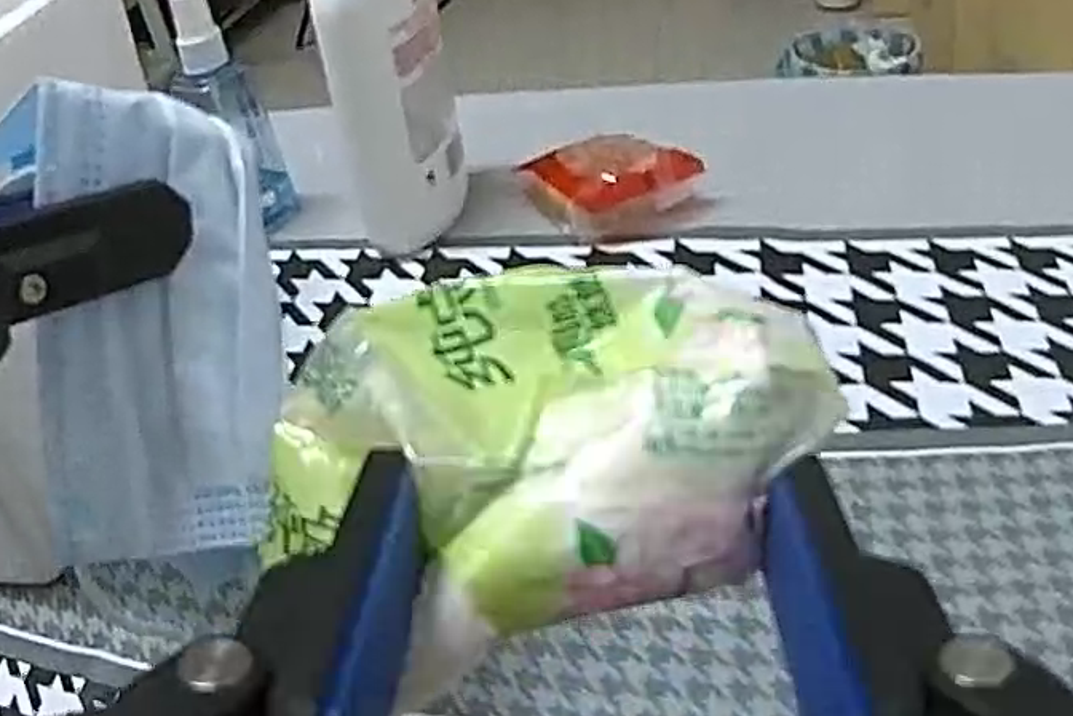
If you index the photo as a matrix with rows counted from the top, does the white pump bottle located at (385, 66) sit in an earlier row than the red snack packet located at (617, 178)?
yes
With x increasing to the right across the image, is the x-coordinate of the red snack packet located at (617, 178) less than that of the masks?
no
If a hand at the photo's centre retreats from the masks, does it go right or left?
right
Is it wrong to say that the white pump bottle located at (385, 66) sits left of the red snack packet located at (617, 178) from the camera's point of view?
no
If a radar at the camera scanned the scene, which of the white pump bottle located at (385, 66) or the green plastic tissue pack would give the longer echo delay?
the white pump bottle
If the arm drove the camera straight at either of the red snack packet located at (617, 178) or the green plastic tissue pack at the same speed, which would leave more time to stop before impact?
the red snack packet
